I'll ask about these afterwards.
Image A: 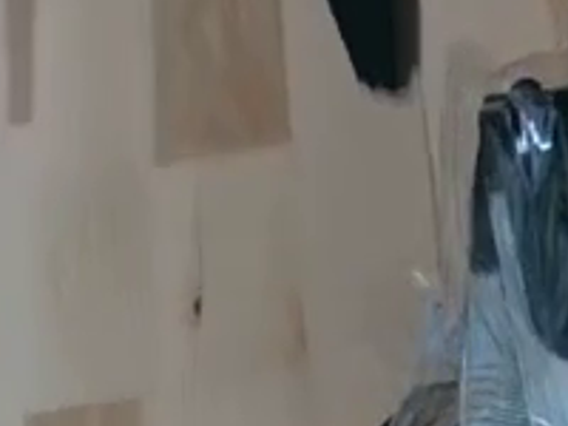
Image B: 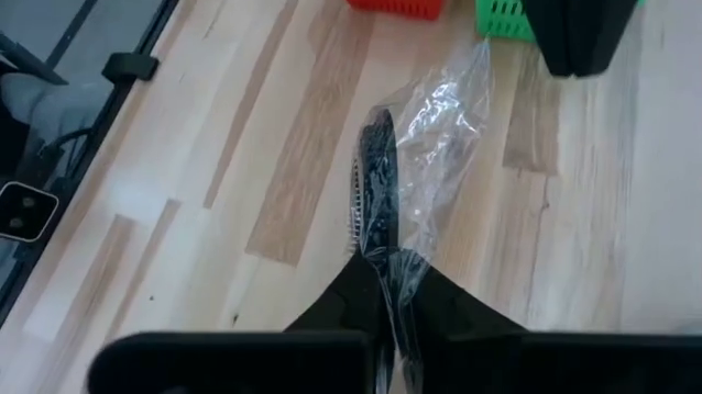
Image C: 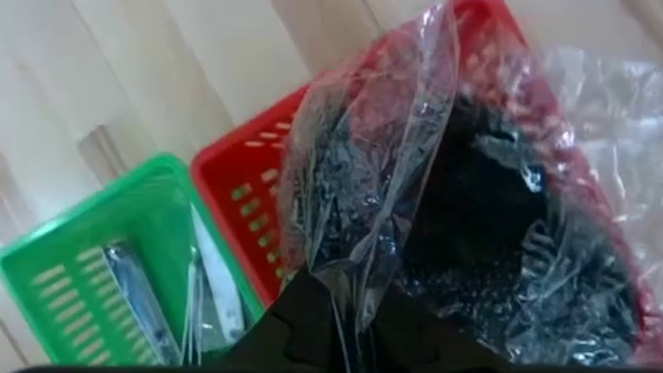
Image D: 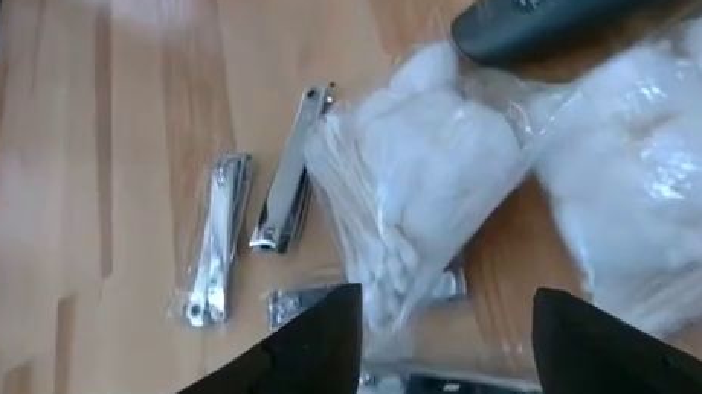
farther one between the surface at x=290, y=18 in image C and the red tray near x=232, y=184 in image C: the surface at x=290, y=18 in image C
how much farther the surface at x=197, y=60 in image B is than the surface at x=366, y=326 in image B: 30.0 centimetres
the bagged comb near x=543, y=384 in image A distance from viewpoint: 8.3 centimetres
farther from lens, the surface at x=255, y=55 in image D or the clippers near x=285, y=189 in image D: the surface at x=255, y=55 in image D
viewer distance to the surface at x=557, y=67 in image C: 18.2 centimetres
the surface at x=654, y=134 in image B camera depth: 25.9 centimetres
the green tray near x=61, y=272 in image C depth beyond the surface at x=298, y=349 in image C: 14.9 centimetres
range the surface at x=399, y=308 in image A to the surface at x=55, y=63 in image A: 15.3 centimetres
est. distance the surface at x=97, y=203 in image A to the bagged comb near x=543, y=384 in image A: 24.4 centimetres
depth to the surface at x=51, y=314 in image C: 19.9 centimetres
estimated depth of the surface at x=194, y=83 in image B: 35.1 centimetres
